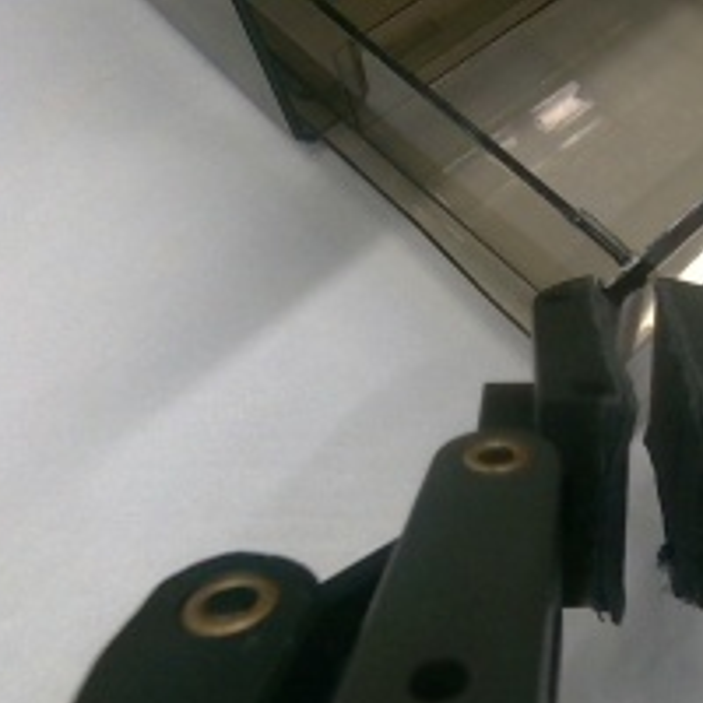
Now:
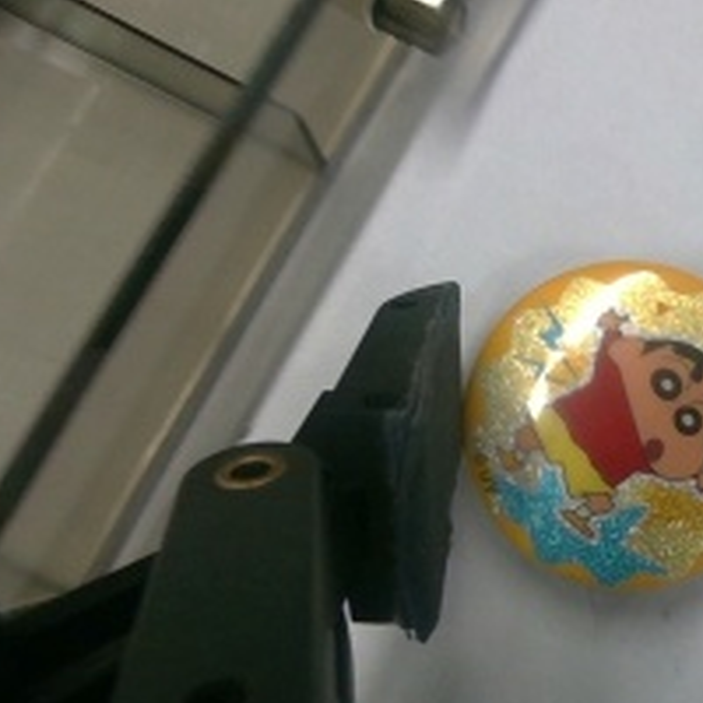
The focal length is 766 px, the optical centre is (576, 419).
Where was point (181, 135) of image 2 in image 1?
out of view
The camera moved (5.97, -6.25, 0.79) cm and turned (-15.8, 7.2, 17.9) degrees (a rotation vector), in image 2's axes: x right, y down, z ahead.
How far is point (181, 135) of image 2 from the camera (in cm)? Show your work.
Same point in image 1: out of view, so can't triangulate
Depth ~ 12.0 cm
